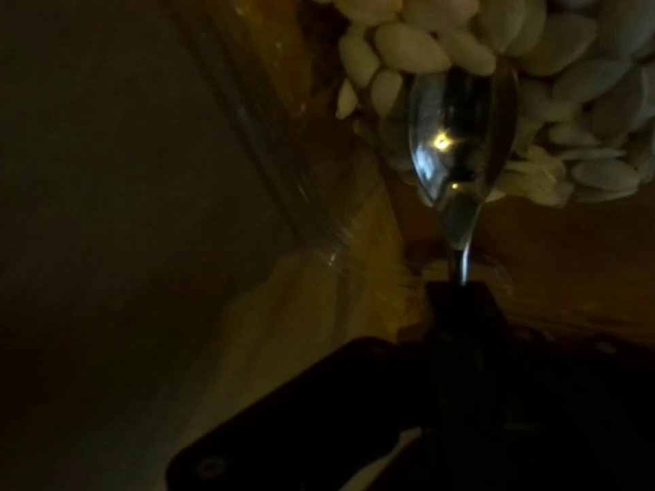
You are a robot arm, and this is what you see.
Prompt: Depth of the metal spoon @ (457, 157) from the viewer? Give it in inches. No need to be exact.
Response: ~6 inches

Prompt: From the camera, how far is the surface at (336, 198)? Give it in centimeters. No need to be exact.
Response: ~21 centimeters

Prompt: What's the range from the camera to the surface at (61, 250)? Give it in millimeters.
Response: ~115 millimeters

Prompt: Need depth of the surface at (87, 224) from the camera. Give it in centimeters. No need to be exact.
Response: ~12 centimeters

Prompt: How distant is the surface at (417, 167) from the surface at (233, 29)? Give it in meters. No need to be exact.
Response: ~0.06 meters

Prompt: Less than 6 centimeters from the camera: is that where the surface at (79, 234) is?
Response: no

